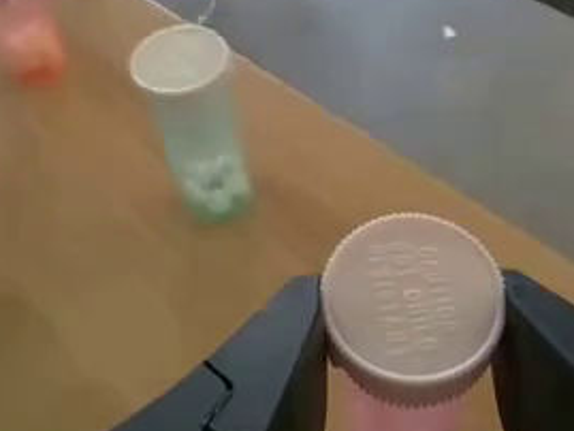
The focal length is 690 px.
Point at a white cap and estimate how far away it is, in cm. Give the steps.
Pixel: (412, 289)
Endpoints: (411, 214), (411, 404)
Size in pixels = 404 − 214 = 190 px
True size ≈ 2.8 cm
Distance = focal length × true size ÷ size in pixels = 690 × 2.8 ÷ 190 = 10.2 cm
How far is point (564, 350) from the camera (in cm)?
7.7
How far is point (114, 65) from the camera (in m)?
0.275
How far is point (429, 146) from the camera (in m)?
1.564
